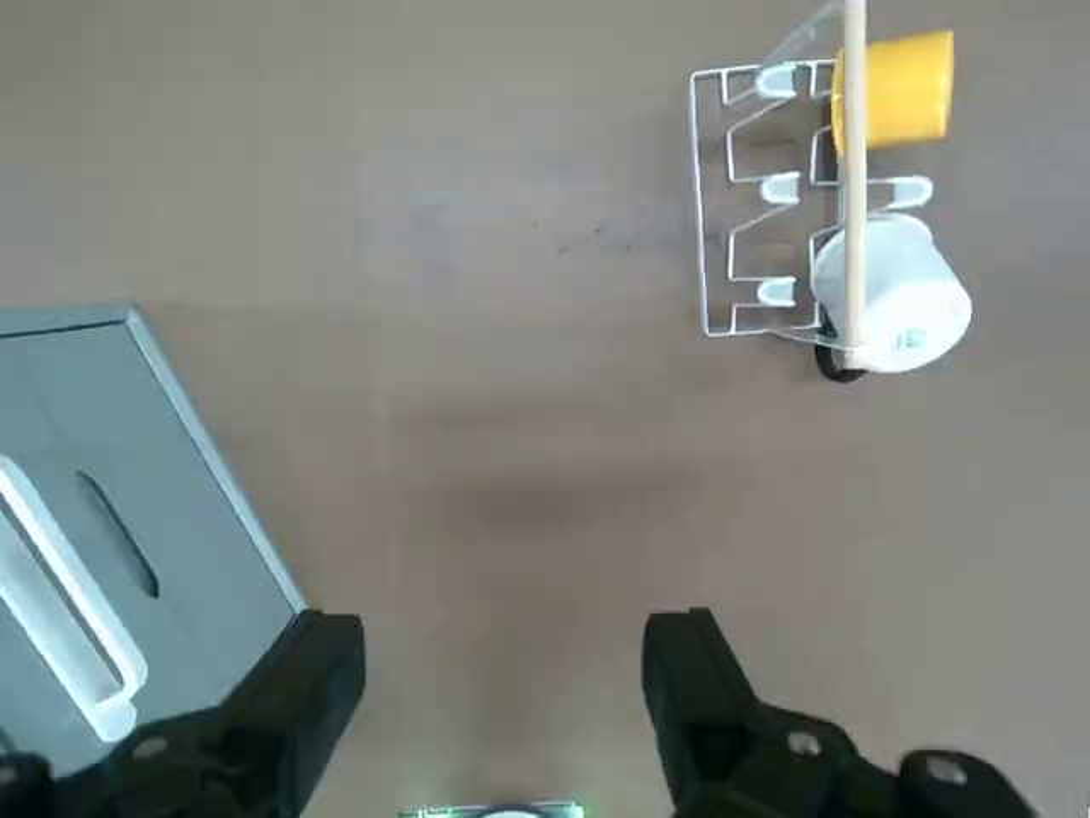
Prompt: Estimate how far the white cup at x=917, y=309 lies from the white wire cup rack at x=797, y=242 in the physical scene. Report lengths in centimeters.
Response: 16cm

